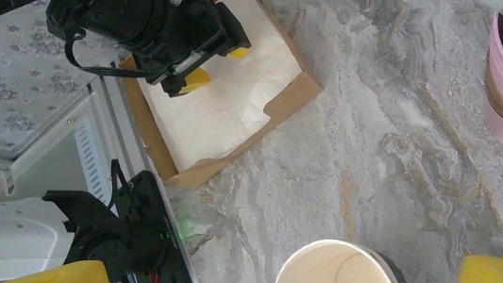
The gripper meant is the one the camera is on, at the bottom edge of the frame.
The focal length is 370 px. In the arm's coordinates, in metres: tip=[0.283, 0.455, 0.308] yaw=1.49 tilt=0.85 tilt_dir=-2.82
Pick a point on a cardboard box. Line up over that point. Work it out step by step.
Cardboard box: at (304, 88)
Spot straight below the gripper: (411, 260)
Offset right in the image ≈ -0.085 m
Offset up in the image ≈ 0.180 m
Image right, in the arm's axes = (cos(yaw), sin(yaw)) = (cos(1.49), sin(1.49)) = (0.081, 0.997)
Image up, in the arm's axes = (-sin(yaw), cos(yaw)) = (-0.997, 0.081)
Move = offset right × image right + offset up × image up = -0.085 × (0.081, 0.997) + 0.180 × (-0.997, 0.081) = (-0.186, -0.070) m
Target = tip + move = (0.283, 0.455) + (-0.186, -0.070) = (0.097, 0.385) m
Length of the move = √((-0.186)² + (-0.070)²) = 0.199 m
Lined up before the move (within 0.02 m)? 0.199 ≥ 0.02, so no
